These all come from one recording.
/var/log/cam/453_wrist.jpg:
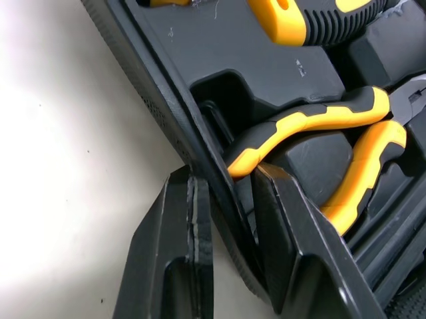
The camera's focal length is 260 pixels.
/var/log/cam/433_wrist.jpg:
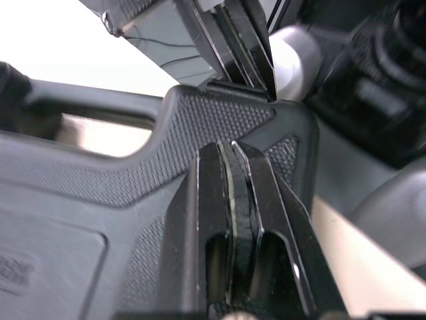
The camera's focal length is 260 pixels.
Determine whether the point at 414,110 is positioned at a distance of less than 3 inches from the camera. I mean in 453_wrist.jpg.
No.
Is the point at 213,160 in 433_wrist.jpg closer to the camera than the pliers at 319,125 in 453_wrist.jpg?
Yes.
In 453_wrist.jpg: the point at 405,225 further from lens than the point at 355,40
No.
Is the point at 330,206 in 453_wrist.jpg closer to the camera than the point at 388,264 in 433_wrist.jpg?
Yes.
